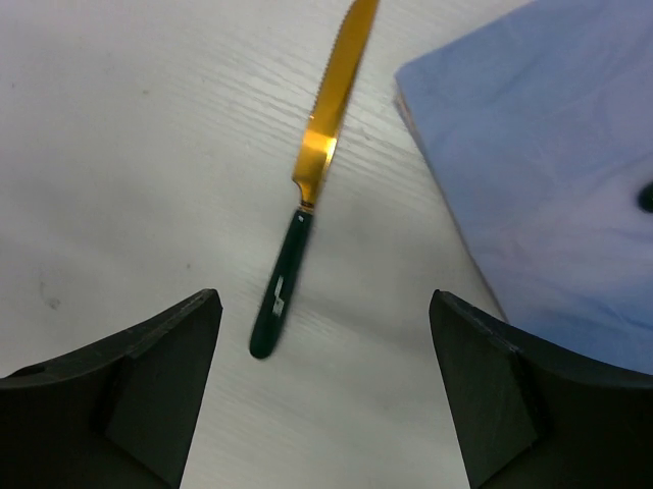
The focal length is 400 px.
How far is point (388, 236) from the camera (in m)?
0.200
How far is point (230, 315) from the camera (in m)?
0.215
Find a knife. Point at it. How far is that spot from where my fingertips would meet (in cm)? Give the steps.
Where the fingertips would meet: at (323, 299), depth ≈ 14.9 cm
Knife: at (324, 121), depth ≈ 19.5 cm
Ahead = object depth - fingertip depth = 19.5 - 14.9 = 4.6 cm
Right of the fingertips ≈ 0.1 cm
Down from the fingertips ≈ -8.0 cm
Straight-line distance = √(ahead² + right² + down²) = √(4.6² + 0.1² + (-8.0)²) = 9.2 cm
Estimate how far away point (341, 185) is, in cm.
20.0
